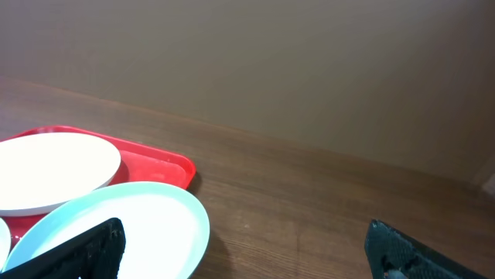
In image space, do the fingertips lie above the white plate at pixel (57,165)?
nope
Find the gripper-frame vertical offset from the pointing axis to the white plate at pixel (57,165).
down 11.7 cm
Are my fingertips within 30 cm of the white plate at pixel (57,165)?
nope
